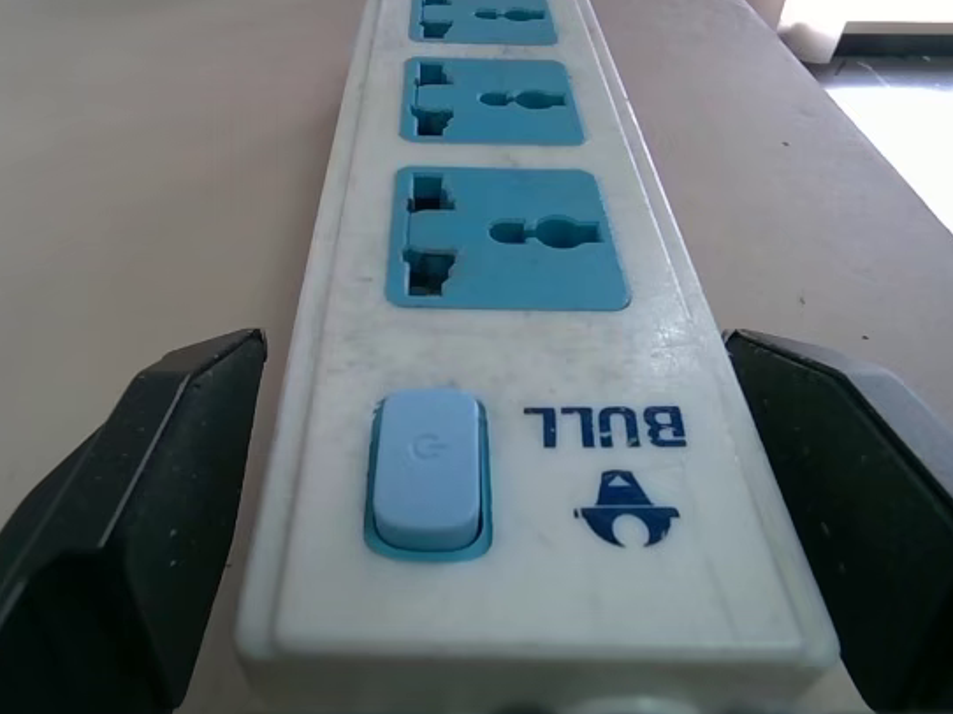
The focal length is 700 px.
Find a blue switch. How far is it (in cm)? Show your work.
Pixel: (429, 468)
Opposite edges: (427, 389), (427, 560)
Size in pixels = 560 - 389 = 171 px
Actual size ≈ 1.9 cm
Depth = focal length × actual size / size in pixels = 700 × 1.9 / 171 = 7.8 cm
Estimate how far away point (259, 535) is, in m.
0.07
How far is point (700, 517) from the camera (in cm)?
7.0
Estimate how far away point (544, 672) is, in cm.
6.3
